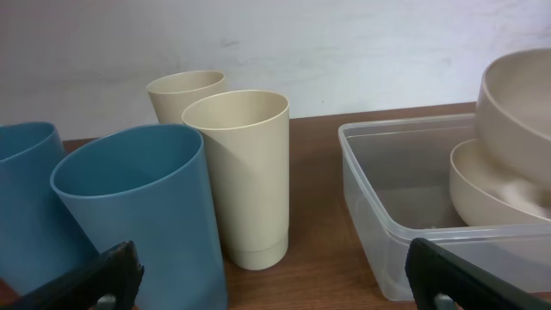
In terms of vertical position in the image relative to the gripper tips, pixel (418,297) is further down.
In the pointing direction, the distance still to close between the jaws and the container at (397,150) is 25.8 centimetres.
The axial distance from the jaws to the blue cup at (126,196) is 6.0 centimetres.
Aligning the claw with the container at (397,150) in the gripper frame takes 15.6 centimetres to the right and 8.1 centimetres down.
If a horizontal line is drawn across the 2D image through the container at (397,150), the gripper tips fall below it.
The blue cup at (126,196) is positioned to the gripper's left.
